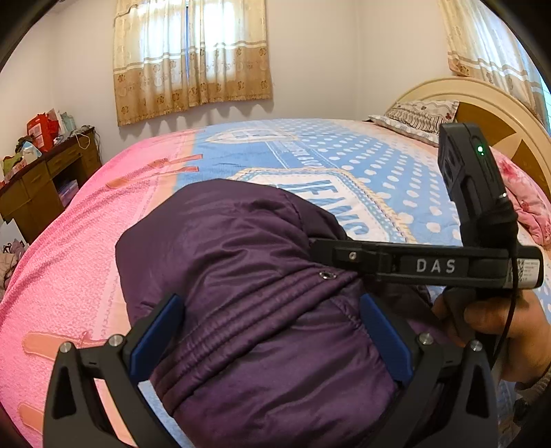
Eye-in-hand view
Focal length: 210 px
range the spot at pixel 258,72 to the dark purple padded jacket at pixel 248,262: 75.8 inches
farther from viewpoint the dark purple padded jacket at pixel 248,262 vs the spot at pixel 214,402: The dark purple padded jacket at pixel 248,262
distance from camera to the spot at pixel 283,388: 3.3 inches
the spot at pixel 265,278 vs the spot at pixel 286,355 closest: The spot at pixel 286,355
farther target (the spot at pixel 393,171, the spot at pixel 258,72): The spot at pixel 258,72
